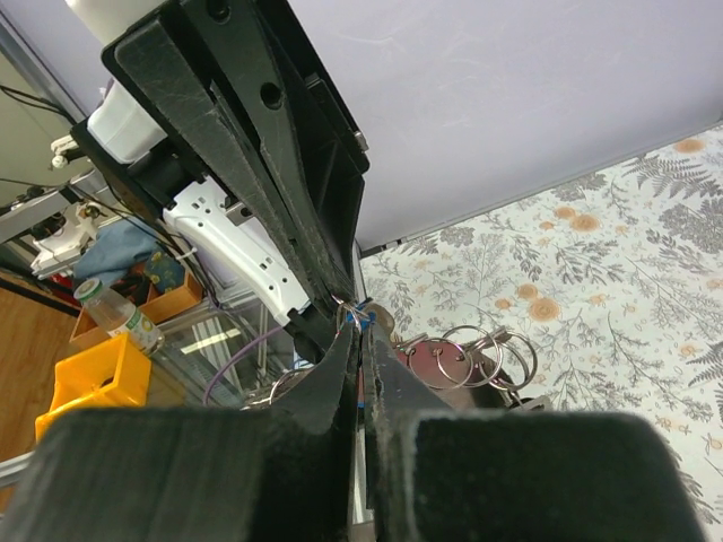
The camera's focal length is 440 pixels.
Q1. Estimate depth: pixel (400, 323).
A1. The camera is 26.2 in from pixel (400, 323).

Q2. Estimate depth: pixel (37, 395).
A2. The camera is 72.2 in from pixel (37, 395).

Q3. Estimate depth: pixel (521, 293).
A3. The camera is 24.6 in from pixel (521, 293).

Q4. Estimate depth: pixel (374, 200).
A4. The camera is 32.2 in from pixel (374, 200).

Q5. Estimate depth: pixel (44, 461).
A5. The camera is 1.3 in from pixel (44, 461).

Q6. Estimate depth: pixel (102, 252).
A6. The camera is 38.4 in from pixel (102, 252).

